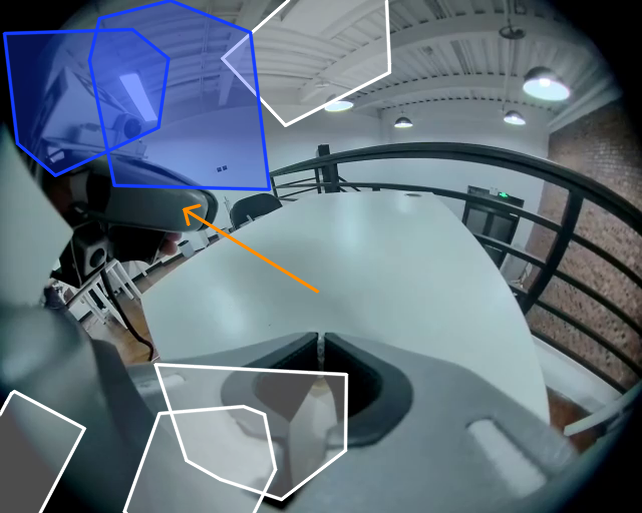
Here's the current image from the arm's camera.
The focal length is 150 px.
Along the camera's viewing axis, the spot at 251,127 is 261.1cm out.
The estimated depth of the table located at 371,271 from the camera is 18.8cm.
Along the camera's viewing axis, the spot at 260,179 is 319.5cm out.
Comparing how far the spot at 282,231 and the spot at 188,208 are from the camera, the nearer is the spot at 188,208.
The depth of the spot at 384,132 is 437.4cm.
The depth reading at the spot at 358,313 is 14.0cm.
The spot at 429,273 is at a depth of 16.5cm.
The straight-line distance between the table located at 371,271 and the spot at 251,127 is 412.7cm.
